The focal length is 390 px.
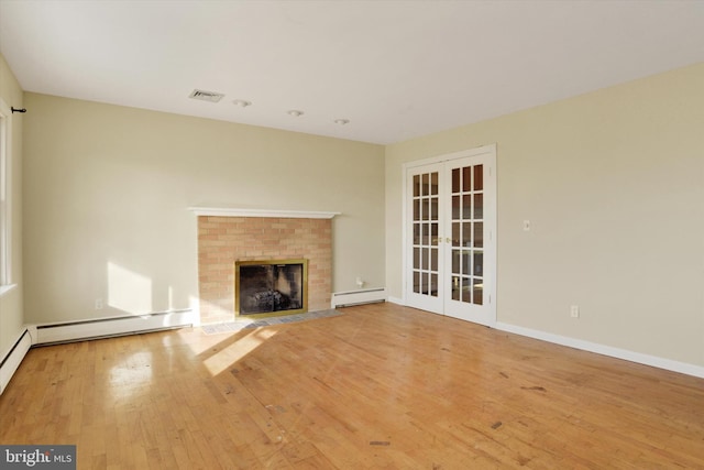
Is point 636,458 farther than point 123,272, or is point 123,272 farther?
point 123,272

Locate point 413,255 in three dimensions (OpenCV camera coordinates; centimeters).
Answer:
(93, 32, 595)

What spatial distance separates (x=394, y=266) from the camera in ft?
20.5

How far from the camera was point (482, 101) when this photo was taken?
414 cm

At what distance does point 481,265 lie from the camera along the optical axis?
4.90 m

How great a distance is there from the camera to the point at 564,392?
2879mm

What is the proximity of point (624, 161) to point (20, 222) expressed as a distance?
18.8 ft

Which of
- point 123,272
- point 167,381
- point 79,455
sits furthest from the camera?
point 123,272

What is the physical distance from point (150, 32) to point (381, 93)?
207 cm

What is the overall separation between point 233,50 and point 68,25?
1.06 m

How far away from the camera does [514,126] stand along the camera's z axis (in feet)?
14.8

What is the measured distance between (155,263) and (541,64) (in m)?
4.35

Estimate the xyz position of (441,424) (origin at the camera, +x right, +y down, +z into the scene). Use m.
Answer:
(0.55, 1.16, 2.40)

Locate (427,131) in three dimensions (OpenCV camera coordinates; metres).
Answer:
(1.04, -1.43, 5.43)

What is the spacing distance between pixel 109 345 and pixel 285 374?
6.79 ft

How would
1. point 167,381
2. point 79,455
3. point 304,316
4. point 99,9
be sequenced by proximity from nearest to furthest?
point 79,455, point 99,9, point 167,381, point 304,316

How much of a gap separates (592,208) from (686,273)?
921 millimetres

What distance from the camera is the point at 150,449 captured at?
2.10 meters

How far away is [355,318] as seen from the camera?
17.1ft

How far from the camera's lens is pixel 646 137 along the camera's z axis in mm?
3455

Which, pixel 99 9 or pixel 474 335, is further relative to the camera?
pixel 474 335

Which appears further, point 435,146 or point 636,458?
point 435,146

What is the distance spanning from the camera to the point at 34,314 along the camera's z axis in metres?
3.90
